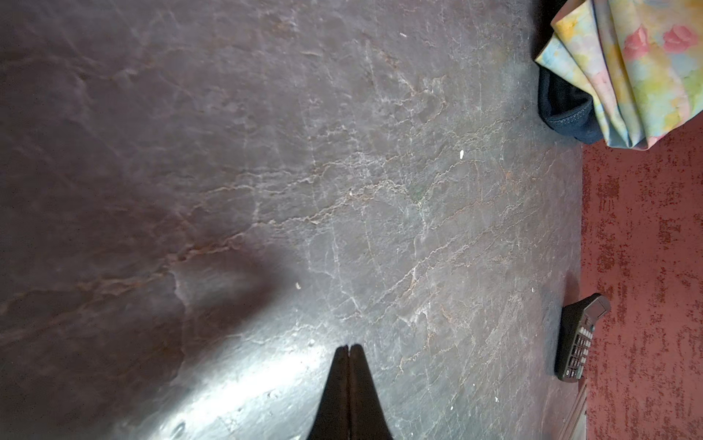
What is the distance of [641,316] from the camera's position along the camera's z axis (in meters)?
0.477

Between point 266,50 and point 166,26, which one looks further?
point 266,50

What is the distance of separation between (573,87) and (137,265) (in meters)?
0.432

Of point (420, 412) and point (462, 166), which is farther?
point (462, 166)

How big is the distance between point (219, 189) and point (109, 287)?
45 mm

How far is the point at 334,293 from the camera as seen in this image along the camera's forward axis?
0.134m

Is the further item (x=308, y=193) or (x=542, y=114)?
(x=542, y=114)

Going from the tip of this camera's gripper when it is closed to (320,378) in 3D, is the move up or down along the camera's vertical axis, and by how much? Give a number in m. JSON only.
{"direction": "down", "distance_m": 0.028}

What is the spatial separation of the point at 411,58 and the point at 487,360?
0.269m

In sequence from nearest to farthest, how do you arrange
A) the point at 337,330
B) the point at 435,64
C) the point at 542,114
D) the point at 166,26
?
1. the point at 166,26
2. the point at 337,330
3. the point at 435,64
4. the point at 542,114

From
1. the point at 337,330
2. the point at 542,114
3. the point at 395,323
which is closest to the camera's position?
the point at 337,330

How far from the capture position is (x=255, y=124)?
0.352ft

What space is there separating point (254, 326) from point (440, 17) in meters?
0.230

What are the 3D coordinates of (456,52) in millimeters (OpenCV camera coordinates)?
(88, -127, 202)

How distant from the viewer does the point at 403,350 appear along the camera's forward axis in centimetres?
17.1

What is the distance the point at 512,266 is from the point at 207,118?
318mm

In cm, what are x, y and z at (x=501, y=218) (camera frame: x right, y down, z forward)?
(16.1, 0.0, 26.1)

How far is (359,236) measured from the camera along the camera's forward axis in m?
0.144

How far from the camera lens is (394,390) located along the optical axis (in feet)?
0.543

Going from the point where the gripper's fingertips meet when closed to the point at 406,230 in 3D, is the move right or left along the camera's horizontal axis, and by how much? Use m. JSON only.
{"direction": "right", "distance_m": 0.041}

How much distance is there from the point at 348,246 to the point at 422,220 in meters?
0.068

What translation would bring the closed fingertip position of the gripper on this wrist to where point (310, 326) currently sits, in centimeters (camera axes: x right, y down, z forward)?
(-1.9, 0.0, 3.2)

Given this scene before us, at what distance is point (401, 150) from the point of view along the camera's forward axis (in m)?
0.164

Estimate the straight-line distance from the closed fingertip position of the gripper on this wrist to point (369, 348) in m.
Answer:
0.063

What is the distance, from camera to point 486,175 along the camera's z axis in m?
0.240

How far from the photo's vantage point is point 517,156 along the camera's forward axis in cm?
28.4

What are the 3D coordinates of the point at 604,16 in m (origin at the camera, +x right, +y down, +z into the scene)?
(0.273, -0.202, 0.264)
